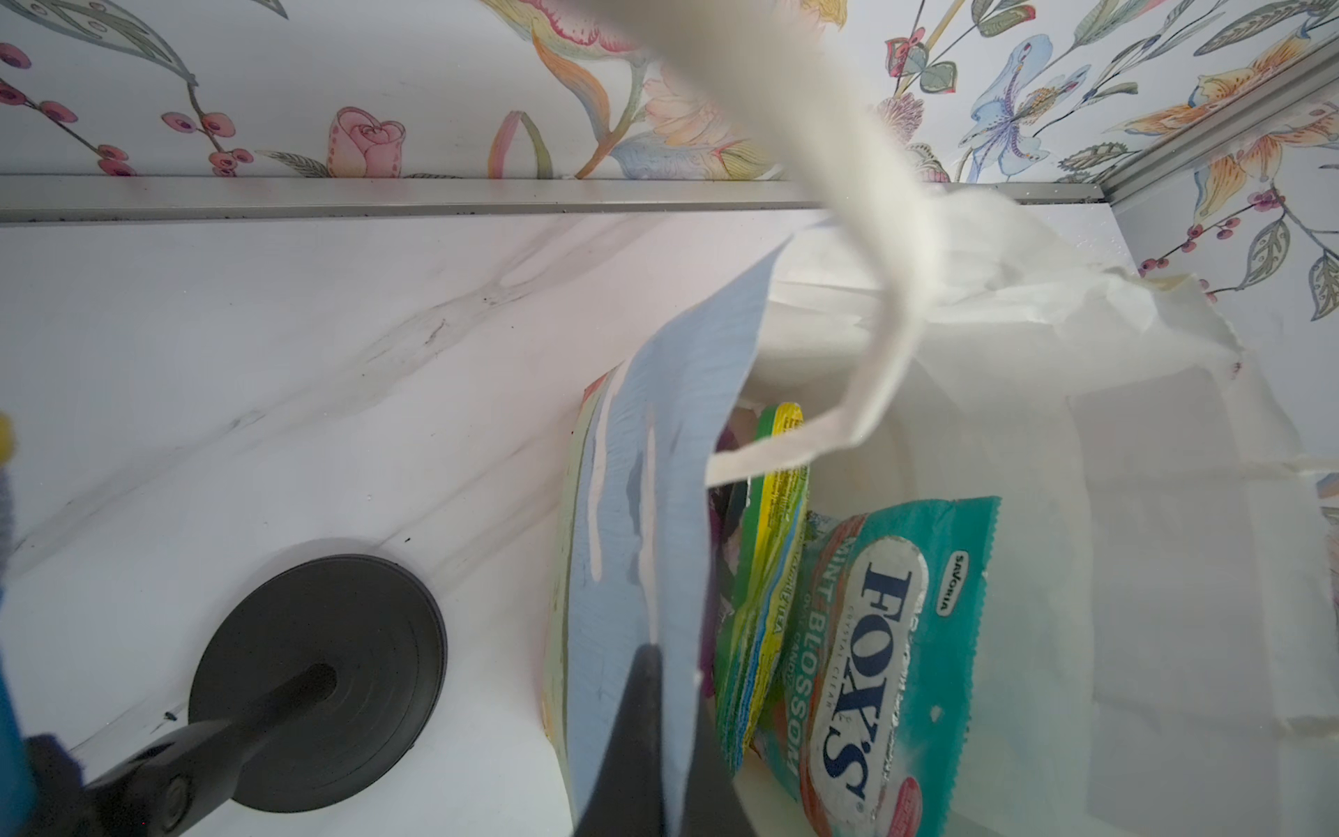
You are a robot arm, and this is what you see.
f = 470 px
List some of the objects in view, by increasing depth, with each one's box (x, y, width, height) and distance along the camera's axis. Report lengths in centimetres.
- teal candy packet: [754, 497, 245, 340], 15.4 cm
- yellow green snack packet: [715, 403, 93, 371], 18.4 cm
- black round base: [189, 555, 258, 257], 25.8 cm

